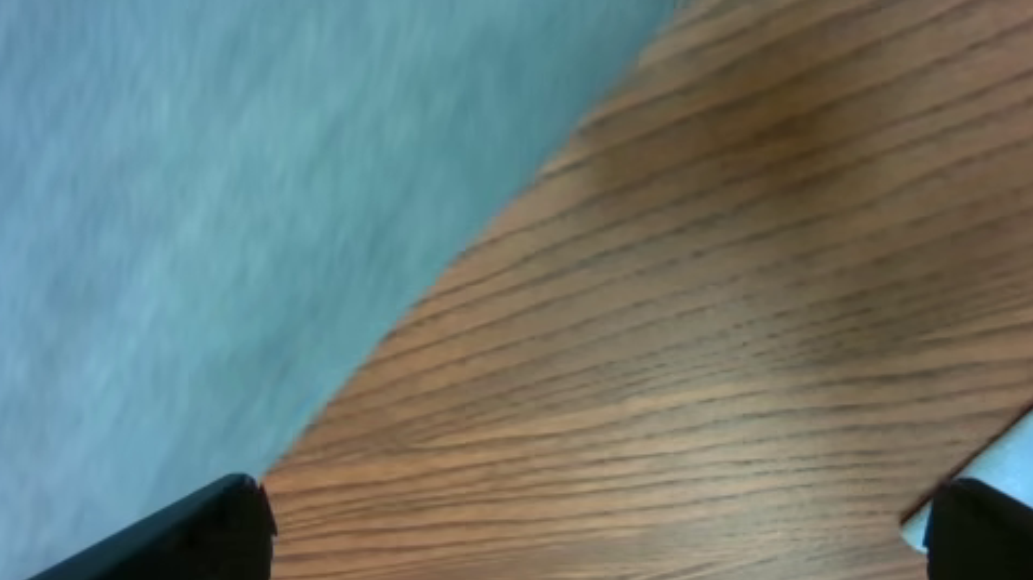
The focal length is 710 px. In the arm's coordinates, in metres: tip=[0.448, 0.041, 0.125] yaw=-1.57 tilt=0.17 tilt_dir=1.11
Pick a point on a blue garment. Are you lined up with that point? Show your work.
Blue garment: pixel (260, 66)
Going straight down, the gripper lands at: (664, 224)
Error right in the image ≈ -0.130 m
Error up in the image ≈ 0.045 m
Image right, in the arm's axes = (cos(yaw), sin(yaw)) = (cos(-1.57), sin(-1.57)) = (0.001, -1.000)
Image up, in the arm's axes = (-sin(yaw), cos(yaw)) = (1.000, 0.001)
Move = error right * image right + error up * image up = -0.130 * (0.001, -1.000) + 0.045 * (1.000, 0.001) = (0.045, 0.130) m
Goal = tip + move = (0.448, 0.041) + (0.045, 0.130) = (0.493, 0.171) m
Length of the move = sqrt(0.045^2 + 0.130^2) = 0.138 m
Lined up (within 0.02 m)? 0.138 >= 0.02, so no
